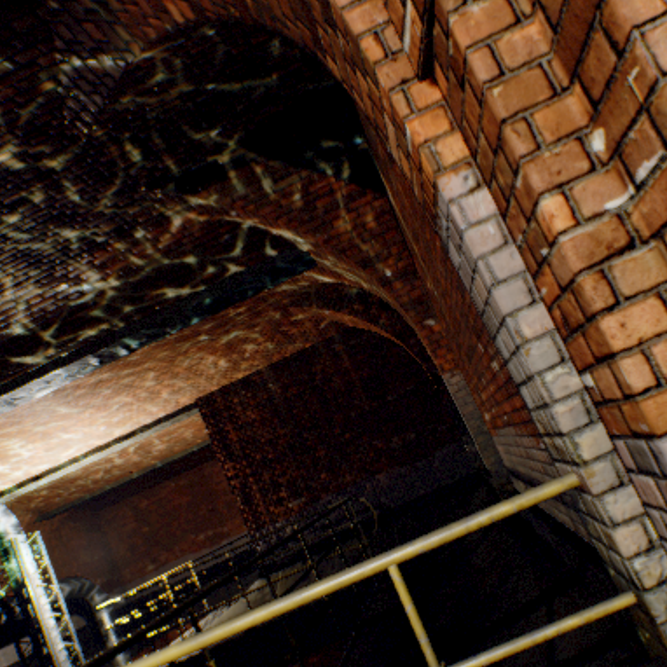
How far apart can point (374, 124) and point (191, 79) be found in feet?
9.09

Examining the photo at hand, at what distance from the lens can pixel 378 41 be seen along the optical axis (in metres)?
1.73

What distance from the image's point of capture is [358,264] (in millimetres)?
6507

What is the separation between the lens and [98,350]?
7.33 m

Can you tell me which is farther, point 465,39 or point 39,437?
point 39,437

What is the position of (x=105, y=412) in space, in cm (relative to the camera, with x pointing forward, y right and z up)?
(1136, -440, -164)

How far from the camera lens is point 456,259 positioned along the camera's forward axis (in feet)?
6.35

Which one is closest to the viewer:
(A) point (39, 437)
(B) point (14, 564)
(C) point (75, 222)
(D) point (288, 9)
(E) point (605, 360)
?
(E) point (605, 360)

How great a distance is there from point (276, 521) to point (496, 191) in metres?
10.9

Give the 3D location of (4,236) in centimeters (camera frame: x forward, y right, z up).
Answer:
(542, -288, 81)

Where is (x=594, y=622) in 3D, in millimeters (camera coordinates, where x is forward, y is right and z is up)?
(2451, 1264, -1400)

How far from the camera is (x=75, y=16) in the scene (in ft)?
11.4

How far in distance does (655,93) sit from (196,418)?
50.5 ft

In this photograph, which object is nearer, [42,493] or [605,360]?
[605,360]

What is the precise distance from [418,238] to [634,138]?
385 cm

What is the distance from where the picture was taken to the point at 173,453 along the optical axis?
17.3m

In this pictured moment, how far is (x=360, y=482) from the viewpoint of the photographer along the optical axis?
11155 mm

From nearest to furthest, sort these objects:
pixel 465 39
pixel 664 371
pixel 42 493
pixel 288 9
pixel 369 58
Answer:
pixel 664 371
pixel 465 39
pixel 369 58
pixel 288 9
pixel 42 493

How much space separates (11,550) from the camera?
1235 cm

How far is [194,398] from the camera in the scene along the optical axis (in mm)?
12169

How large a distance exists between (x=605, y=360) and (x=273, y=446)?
10888 millimetres

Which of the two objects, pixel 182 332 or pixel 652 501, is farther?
pixel 182 332

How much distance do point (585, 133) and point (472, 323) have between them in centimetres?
267
